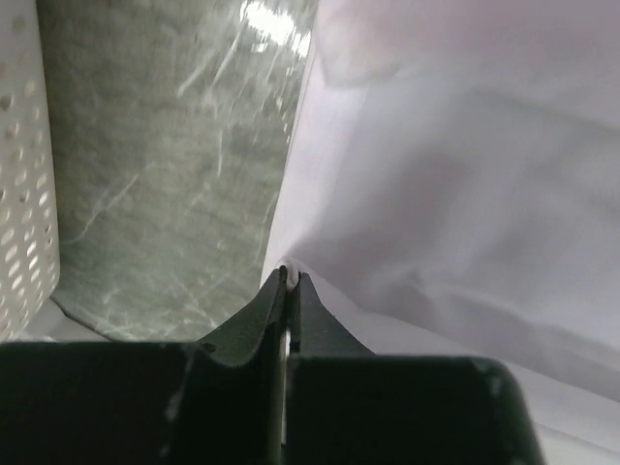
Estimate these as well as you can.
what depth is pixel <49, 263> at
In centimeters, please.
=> 20.2 cm
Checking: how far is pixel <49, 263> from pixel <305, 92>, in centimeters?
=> 17.0 cm
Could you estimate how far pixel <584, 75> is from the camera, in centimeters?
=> 9.7 cm
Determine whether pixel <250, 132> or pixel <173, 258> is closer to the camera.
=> Pixel <250, 132>
